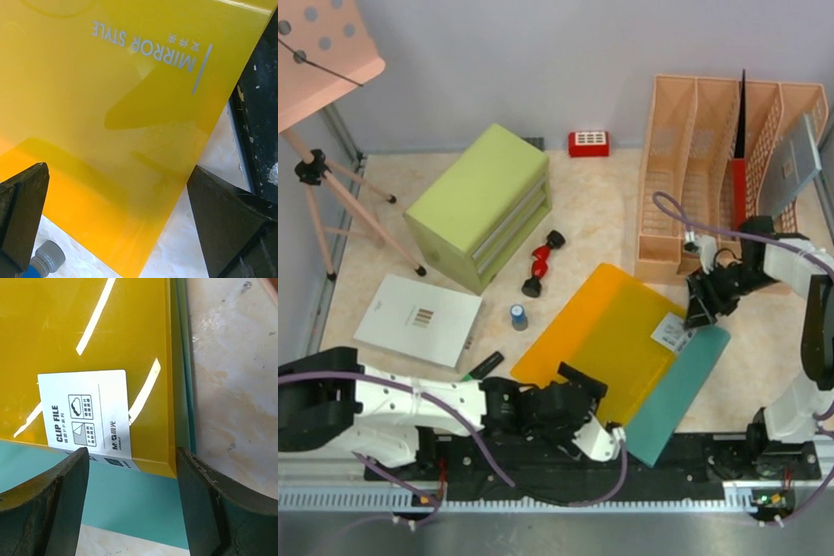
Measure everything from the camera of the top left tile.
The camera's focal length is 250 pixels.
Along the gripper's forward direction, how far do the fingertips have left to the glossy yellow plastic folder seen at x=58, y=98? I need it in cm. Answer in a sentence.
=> Projected onto the approach axis, the distance from the fingertips to the glossy yellow plastic folder seen at x=58, y=98 comes to 4.5 cm.
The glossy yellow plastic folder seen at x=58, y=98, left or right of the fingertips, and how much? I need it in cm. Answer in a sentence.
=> For the fingers to line up with the glossy yellow plastic folder seen at x=58, y=98, the hand should shift 3.8 cm to the left.
